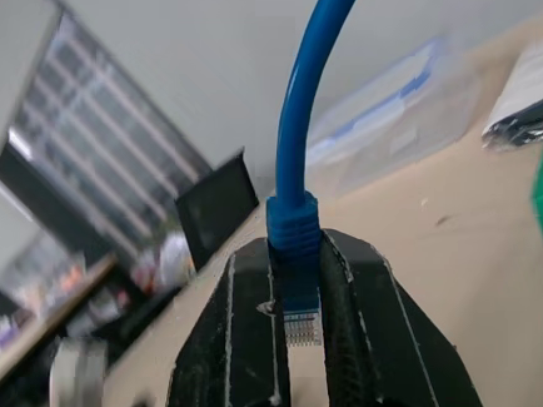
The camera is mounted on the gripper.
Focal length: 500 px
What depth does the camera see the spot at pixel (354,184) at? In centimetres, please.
54.3 cm

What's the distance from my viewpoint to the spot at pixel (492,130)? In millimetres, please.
368 mm

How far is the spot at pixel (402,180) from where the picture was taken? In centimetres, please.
47.4 cm

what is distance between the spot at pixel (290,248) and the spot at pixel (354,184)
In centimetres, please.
46.3 cm

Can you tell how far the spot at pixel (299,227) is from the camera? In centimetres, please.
8.7 cm

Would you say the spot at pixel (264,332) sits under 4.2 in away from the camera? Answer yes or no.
yes

